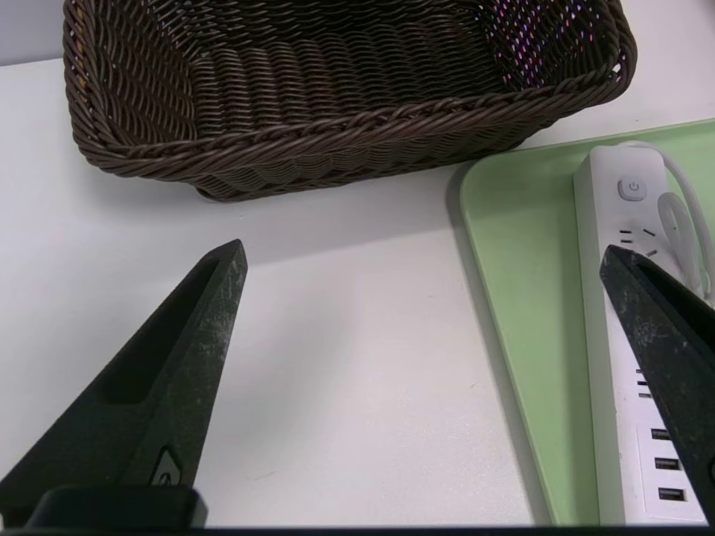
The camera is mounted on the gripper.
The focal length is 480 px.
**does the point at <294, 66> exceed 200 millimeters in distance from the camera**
yes

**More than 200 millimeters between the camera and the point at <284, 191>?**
yes

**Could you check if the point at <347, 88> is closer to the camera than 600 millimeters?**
yes

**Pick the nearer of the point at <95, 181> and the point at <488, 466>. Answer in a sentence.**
Of the point at <95, 181> and the point at <488, 466>, the camera is closer to the point at <488, 466>.

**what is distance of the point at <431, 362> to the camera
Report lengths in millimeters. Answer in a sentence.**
The point at <431, 362> appears at a camera distance of 290 millimeters.

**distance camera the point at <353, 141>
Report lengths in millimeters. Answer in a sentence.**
The point at <353, 141> is at a depth of 240 millimeters.

